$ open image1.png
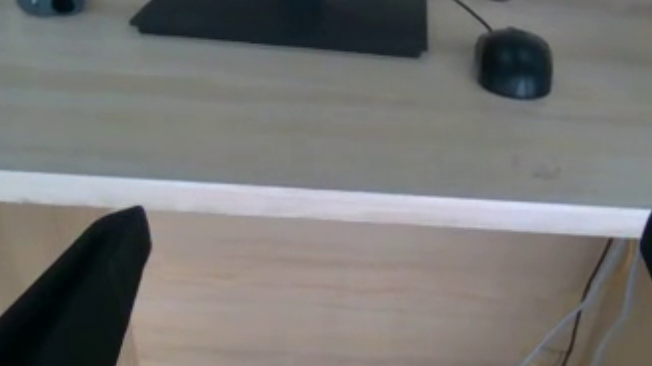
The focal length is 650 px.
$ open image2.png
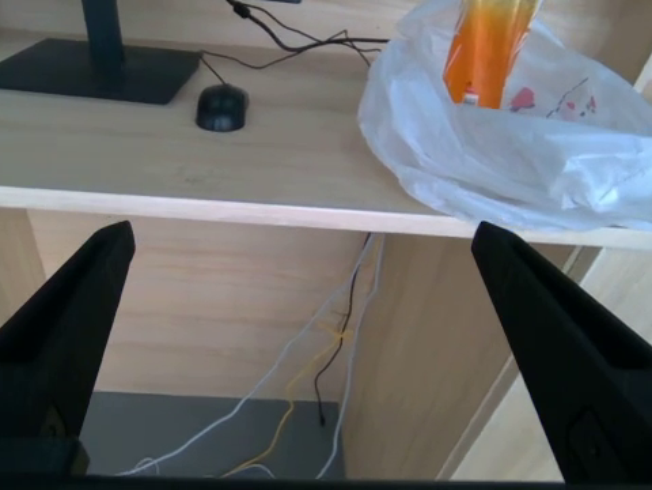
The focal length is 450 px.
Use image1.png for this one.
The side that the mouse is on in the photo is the right.
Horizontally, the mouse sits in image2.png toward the left.
